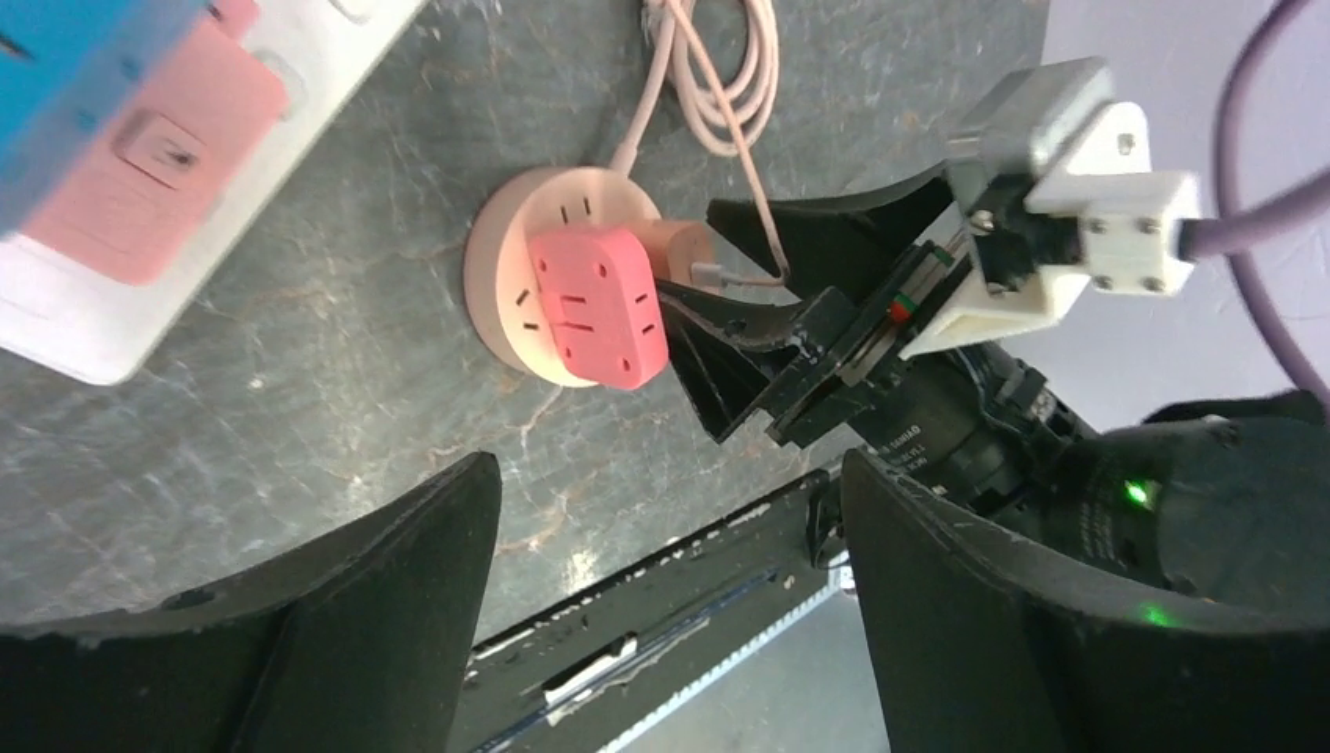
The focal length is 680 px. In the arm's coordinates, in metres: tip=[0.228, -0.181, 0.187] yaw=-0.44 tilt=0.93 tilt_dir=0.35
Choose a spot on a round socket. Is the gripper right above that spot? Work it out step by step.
Round socket: pixel (551, 196)
Going straight down, the gripper lands at: (364, 339)
Gap right in the picture ≈ 0.074 m
Gap up in the picture ≈ 0.055 m
Picture right, in the arm's axes = (cos(yaw), sin(yaw)) = (cos(-0.44), sin(-0.44)) = (0.905, -0.426)
Picture up, in the arm's axes = (-sin(yaw), cos(yaw)) = (0.426, 0.905)
Move = gap right × picture right + gap up × picture up = 0.074 × (0.905, -0.426) + 0.055 × (0.426, 0.905) = (0.090, 0.018) m
Goal = tip + move = (0.228, -0.181) + (0.090, 0.018) = (0.318, -0.163) m
Length of the move = √(0.090² + 0.018²) = 0.092 m
Lined up (within 0.02 m)? 0.092 ≥ 0.02, so no
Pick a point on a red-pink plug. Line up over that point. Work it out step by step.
Red-pink plug: pixel (593, 265)
Going straight down, the gripper lands at: (364, 339)
Gap right in the picture ≈ 0.063 m
Gap up in the picture ≈ 0.030 m
Picture right, in the arm's axes = (cos(yaw), sin(yaw)) = (cos(-0.44), sin(-0.44)) = (0.905, -0.426)
Picture up, in the arm's axes = (-sin(yaw), cos(yaw)) = (0.426, 0.905)
Move = gap right × picture right + gap up × picture up = 0.063 × (0.905, -0.426) + 0.030 × (0.426, 0.905) = (0.070, 0.000) m
Goal = tip + move = (0.228, -0.181) + (0.070, 0.000) = (0.298, -0.181) m
Length of the move = √(0.070² + 0.000²) = 0.070 m
Already lined up (within 0.02 m)? 0.070 ≥ 0.02, so no
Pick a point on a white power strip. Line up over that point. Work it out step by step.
White power strip: pixel (85, 322)
Going straight down, the gripper lands at: (364, 339)
Gap right in the picture ≈ -0.085 m
Gap up in the picture ≈ 0.024 m
Picture right, in the arm's axes = (cos(yaw), sin(yaw)) = (cos(-0.44), sin(-0.44)) = (0.905, -0.426)
Picture up, in the arm's axes = (-sin(yaw), cos(yaw)) = (0.426, 0.905)
Move = gap right × picture right + gap up × picture up = -0.085 × (0.905, -0.426) + 0.024 × (0.426, 0.905) = (-0.067, 0.058) m
Goal = tip + move = (0.228, -0.181) + (-0.067, 0.058) = (0.161, -0.123) m
Length of the move = √((-0.067)² + 0.058²) = 0.089 m
Already lined up (within 0.02 m)? 0.089 ≥ 0.02, so no
